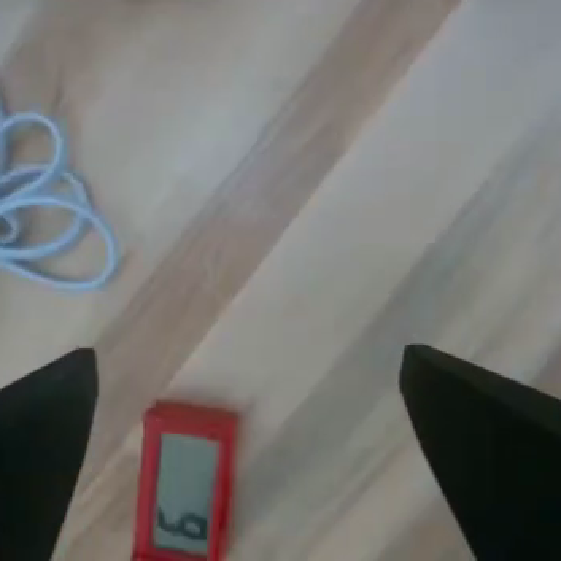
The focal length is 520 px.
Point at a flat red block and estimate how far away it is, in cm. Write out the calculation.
Pixel: (181, 485)
Edge pixels: (138, 479), (233, 487)
Size in pixels = √((233 − 138)² + (487 − 479)²) = 95 px
Physical size ≈ 3.7 cm
Depth = focal length × physical size ÷ size in pixels = 520 × 3.7 ÷ 95 = 20.3 cm
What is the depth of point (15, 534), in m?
0.070
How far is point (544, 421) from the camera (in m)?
0.070
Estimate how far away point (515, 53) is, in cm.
17.4
